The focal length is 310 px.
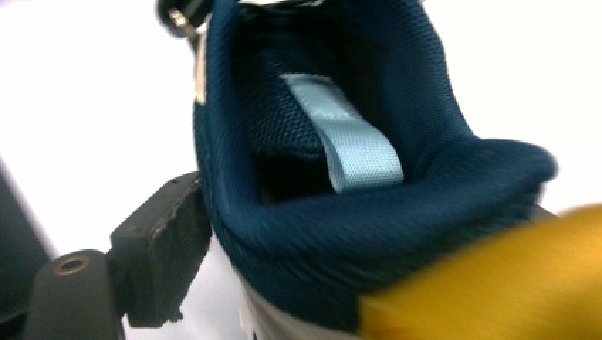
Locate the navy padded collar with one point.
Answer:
[297,234]

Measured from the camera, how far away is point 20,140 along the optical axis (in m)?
0.183

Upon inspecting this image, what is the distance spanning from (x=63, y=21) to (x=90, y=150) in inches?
5.59

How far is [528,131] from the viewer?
17.0cm

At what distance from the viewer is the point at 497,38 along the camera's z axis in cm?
20.6

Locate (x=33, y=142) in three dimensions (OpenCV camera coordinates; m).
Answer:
(-0.159, -0.016, 0.183)

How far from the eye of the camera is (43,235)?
5.92 inches

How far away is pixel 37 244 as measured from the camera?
0.484 ft

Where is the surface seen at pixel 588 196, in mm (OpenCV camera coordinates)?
(149, 14, 158)

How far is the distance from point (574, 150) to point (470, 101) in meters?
0.059

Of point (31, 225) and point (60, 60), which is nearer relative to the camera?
point (31, 225)

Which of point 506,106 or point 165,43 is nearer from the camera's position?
point 506,106

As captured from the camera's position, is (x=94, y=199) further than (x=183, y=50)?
No

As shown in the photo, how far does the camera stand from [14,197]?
163mm

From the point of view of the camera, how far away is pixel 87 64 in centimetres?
21.7

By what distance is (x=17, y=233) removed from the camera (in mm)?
150

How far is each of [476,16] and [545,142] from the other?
0.108 m
